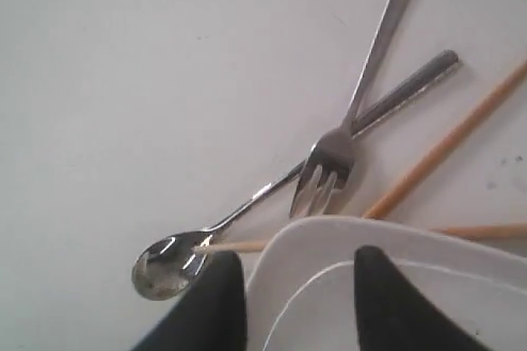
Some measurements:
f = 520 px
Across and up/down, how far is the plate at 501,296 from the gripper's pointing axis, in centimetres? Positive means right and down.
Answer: (+10.8, +7.5)
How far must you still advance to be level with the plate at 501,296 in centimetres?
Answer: 12.1
